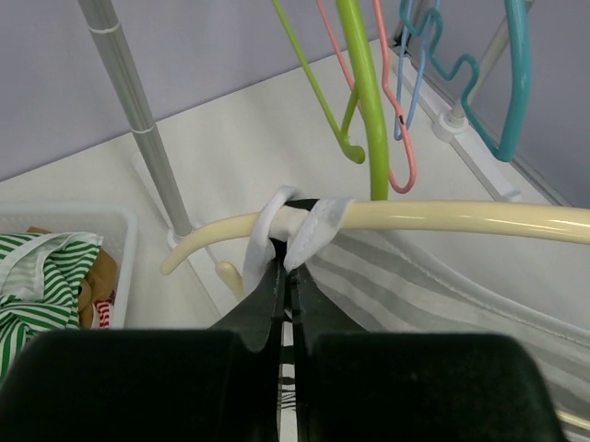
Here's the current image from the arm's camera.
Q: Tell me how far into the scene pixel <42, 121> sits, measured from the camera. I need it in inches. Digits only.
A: 21.7
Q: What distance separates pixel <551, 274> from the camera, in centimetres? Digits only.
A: 55.5
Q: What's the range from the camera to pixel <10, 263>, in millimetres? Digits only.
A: 391
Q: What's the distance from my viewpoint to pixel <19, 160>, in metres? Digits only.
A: 0.583
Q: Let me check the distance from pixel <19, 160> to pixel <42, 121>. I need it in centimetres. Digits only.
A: 8.8
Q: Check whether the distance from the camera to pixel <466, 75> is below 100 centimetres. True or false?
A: true
